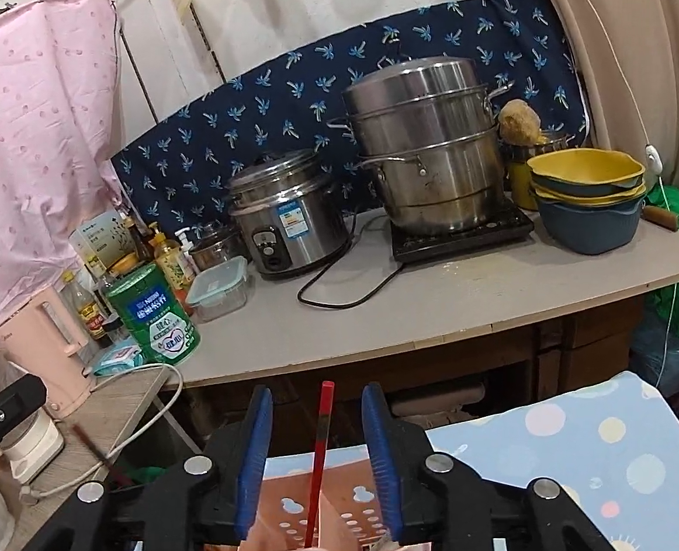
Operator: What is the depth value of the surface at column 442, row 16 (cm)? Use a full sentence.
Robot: The depth of the surface at column 442, row 16 is 74.9 centimeters.
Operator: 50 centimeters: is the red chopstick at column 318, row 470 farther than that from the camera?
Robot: Nope
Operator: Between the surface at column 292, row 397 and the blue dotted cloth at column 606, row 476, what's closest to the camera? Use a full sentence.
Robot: When the surface at column 292, row 397 and the blue dotted cloth at column 606, row 476 are compared by distance to the camera, the closer is the blue dotted cloth at column 606, row 476.
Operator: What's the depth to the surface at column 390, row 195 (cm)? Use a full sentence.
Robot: The camera is separated from the surface at column 390, row 195 by 68.7 centimeters.
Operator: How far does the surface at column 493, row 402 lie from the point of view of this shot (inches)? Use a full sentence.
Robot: The surface at column 493, row 402 appears at a camera distance of 39.2 inches.
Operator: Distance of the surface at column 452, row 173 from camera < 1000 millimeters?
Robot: Yep
